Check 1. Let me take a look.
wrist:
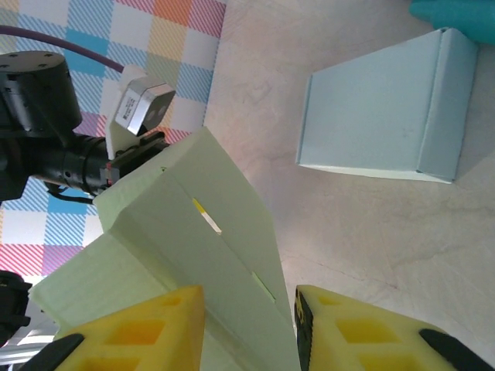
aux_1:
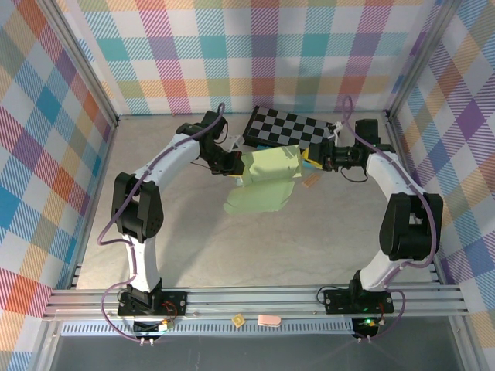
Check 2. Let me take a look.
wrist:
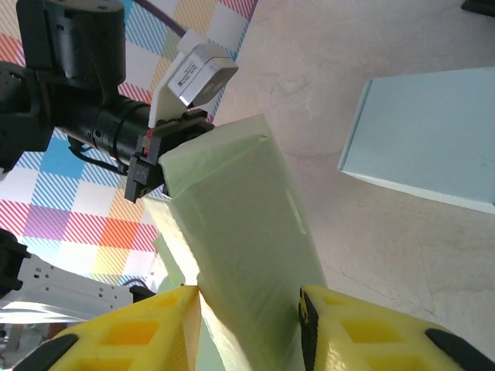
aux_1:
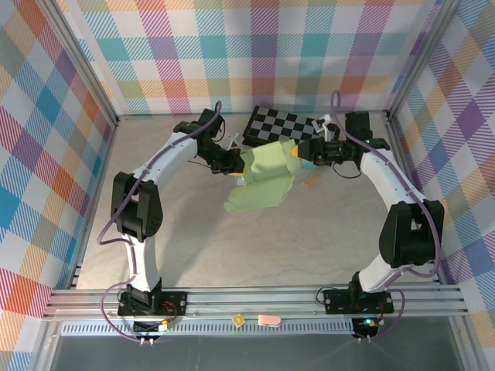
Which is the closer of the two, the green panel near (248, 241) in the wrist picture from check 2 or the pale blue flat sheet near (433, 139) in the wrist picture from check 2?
It looks like the green panel is nearer.
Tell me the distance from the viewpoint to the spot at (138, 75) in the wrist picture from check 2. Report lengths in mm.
721 mm or so.
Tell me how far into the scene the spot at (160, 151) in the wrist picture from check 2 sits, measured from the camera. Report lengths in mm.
Its depth is about 223 mm.
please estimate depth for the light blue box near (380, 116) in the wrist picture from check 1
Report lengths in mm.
The light blue box near (380, 116) in the wrist picture from check 1 sits about 249 mm away.
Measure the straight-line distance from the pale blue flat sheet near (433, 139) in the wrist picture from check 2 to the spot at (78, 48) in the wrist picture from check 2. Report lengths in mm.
They're about 290 mm apart.
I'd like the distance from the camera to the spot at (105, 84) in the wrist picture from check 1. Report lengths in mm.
Looks like 735 mm.
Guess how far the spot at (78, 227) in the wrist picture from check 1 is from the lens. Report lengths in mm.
I'd say 788 mm.
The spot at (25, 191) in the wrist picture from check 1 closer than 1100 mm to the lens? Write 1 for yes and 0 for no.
1
